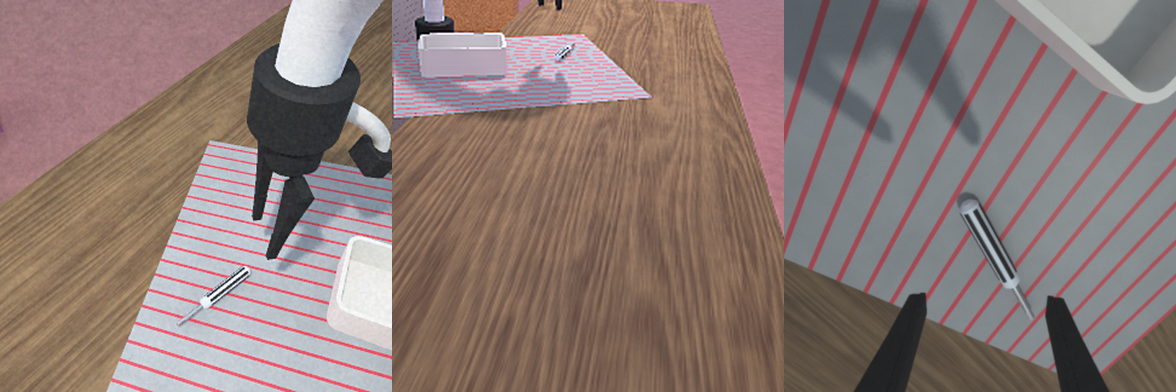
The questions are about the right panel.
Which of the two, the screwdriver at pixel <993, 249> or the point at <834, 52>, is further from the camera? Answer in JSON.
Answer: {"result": "screwdriver at pixel <993, 249>"}
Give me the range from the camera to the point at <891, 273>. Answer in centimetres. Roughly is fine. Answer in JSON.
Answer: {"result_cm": 25}
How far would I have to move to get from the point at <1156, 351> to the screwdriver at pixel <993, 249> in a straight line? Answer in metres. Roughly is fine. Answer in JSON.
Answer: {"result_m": 0.19}
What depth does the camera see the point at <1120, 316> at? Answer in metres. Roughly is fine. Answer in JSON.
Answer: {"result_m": 0.26}
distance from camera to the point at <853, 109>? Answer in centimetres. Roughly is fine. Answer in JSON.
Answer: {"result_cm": 19}
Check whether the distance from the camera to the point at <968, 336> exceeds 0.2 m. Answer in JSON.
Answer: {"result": true}
